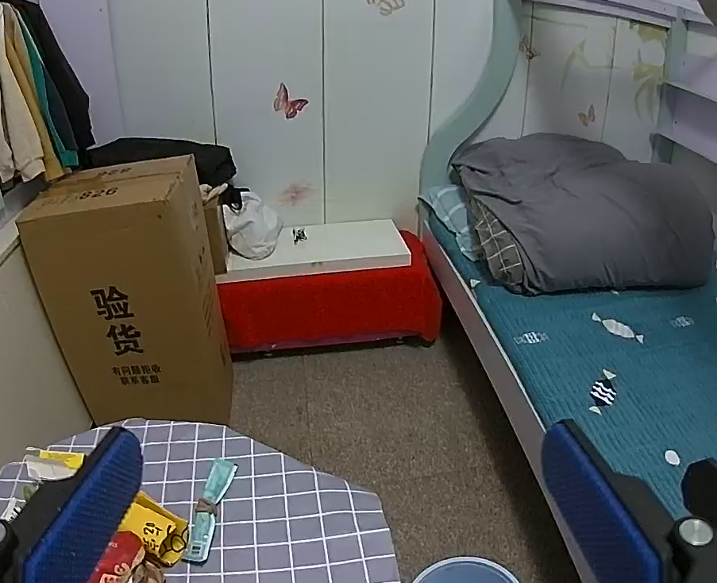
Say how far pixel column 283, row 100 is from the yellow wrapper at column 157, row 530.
5.0 ft.

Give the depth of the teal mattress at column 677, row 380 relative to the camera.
3.5 ft.

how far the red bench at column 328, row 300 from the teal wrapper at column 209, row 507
3.9 ft.

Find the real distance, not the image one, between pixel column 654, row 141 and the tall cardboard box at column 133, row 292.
7.3 ft.

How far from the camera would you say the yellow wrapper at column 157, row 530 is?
1.5 ft.

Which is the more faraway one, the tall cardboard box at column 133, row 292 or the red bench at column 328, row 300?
The red bench.

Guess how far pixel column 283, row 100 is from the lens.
5.4 ft.

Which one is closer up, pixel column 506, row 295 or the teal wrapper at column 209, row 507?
The teal wrapper at column 209, row 507.

